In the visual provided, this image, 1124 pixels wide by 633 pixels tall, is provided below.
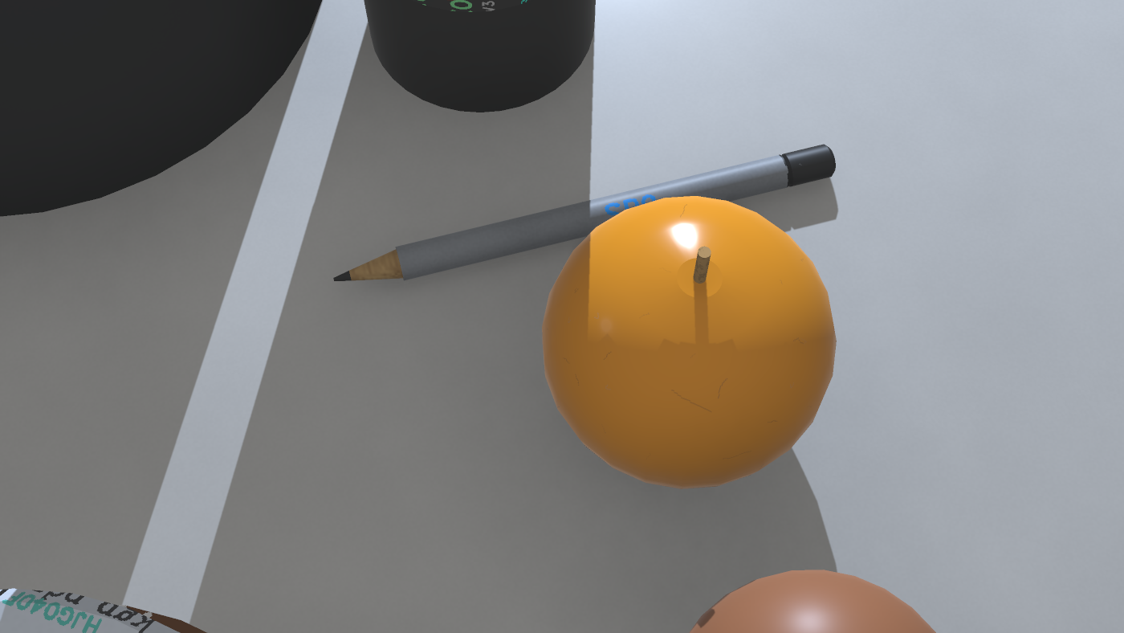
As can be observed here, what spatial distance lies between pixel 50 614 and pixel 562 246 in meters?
0.198

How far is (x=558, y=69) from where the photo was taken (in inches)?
13.93

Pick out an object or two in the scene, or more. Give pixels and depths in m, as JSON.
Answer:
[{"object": "pen", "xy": [590, 216], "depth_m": 0.334}]

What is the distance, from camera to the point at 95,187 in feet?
1.118

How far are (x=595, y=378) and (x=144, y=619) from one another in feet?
0.424

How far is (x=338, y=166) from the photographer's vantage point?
1.147ft

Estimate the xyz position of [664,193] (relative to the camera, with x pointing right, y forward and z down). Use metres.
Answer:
(0.025, 0.336, -0.030)

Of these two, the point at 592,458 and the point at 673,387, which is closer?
the point at 673,387

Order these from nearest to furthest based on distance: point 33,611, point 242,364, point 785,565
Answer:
point 33,611, point 785,565, point 242,364

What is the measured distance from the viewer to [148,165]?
34.3 cm

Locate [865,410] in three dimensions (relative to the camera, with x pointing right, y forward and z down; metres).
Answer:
(0.070, 0.320, 0.022)

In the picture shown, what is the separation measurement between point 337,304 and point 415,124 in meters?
0.054

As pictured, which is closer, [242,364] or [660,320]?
[660,320]

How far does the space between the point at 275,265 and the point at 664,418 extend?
0.116 meters

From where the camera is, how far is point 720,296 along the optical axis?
10.58 inches

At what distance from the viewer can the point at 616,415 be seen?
10.78 inches

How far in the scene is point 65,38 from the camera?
29.4cm

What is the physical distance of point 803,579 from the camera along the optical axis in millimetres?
256
